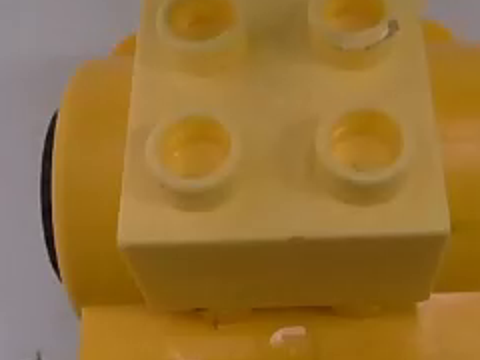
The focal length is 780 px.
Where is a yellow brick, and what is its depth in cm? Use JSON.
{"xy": [283, 185], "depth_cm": 7.4}
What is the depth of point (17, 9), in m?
0.137
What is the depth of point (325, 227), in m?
0.072
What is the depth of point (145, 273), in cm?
7.7
